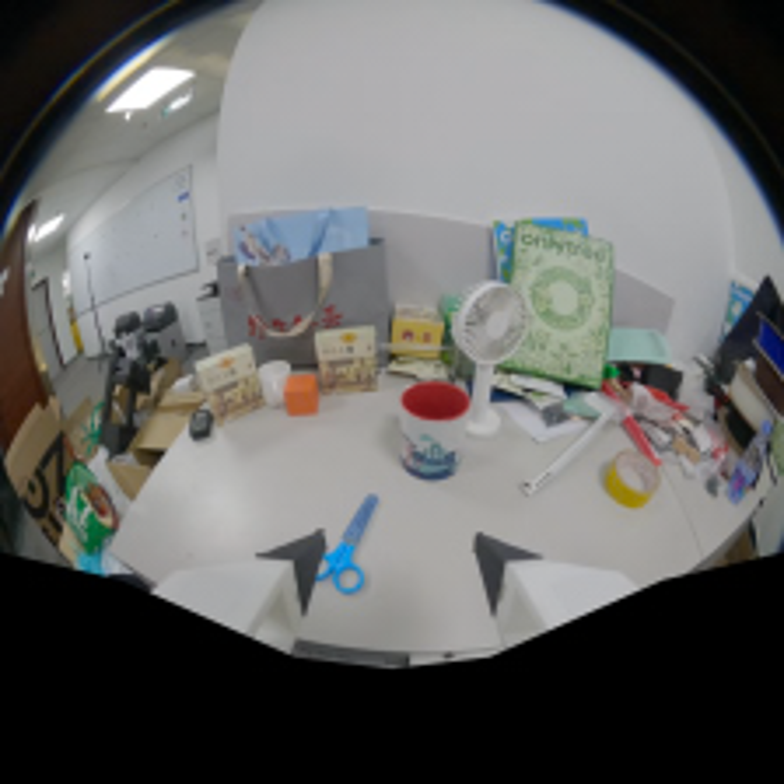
(1) A tool is carried from the orange cube at <299, 393> straight over to the cup. Does it head left or right in the picture?
Solution: Right.
(2) To help a person at the camera spot the orange cube at <299, 393>, should I tell them it's right or left of the cup?
Solution: Left.
